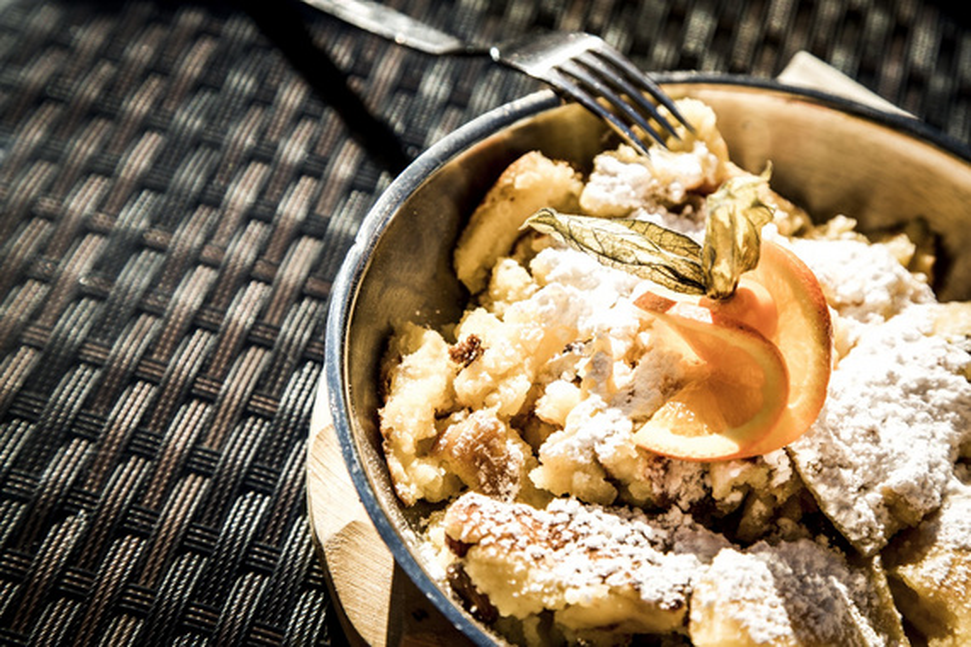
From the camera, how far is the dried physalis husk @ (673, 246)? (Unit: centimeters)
28.7cm.
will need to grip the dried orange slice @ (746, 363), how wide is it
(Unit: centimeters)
5.6cm.
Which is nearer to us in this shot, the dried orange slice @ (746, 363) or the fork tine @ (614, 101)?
The dried orange slice.
